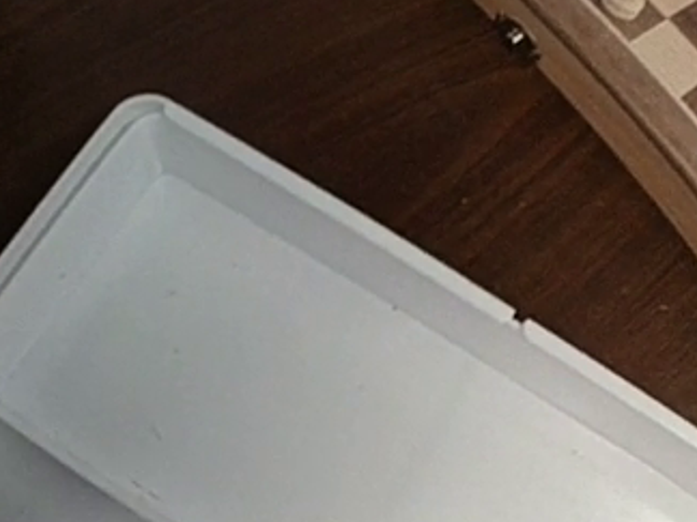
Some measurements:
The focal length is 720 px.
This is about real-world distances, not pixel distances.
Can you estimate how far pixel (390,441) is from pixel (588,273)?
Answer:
About 10.0 cm, straight-line.
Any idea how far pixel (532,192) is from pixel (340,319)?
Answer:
Close to 9.2 cm.
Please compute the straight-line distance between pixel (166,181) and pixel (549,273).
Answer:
They're about 14.0 cm apart.
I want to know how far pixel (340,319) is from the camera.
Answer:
The camera is 23.7 cm from pixel (340,319).
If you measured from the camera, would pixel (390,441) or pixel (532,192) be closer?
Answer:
Pixel (390,441) is nearer the lens.
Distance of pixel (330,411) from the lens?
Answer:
22.5 cm.
